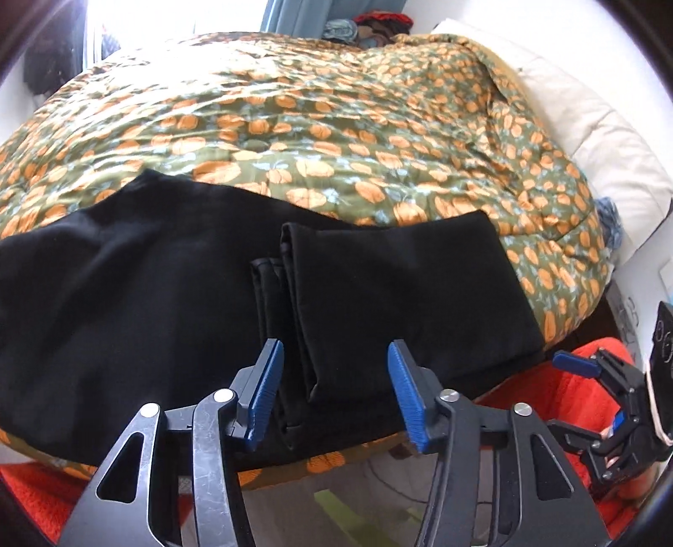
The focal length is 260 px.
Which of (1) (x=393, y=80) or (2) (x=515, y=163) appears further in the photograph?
(1) (x=393, y=80)

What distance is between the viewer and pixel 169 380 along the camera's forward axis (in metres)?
0.131

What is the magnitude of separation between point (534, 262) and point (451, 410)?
0.399 metres

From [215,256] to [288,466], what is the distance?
0.160 meters

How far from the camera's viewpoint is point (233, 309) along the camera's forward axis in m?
0.170

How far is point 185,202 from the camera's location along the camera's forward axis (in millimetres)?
195

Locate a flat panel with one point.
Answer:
(400,286)

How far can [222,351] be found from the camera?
0.154 meters

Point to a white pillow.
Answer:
[589, 126]

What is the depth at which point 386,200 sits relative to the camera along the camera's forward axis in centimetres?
29.9

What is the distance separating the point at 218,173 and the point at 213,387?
0.225m

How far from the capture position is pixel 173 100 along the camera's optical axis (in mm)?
322

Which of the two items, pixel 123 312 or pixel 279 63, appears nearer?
pixel 123 312

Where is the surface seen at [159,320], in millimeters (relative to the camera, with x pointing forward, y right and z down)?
(147, -119, 29)

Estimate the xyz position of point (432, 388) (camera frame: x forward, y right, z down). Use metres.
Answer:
(0.078, 0.033, 0.037)

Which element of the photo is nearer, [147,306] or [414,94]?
[147,306]

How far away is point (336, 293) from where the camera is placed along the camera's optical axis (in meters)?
0.176

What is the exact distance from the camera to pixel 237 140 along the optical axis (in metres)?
0.321

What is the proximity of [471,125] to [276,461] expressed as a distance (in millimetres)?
989
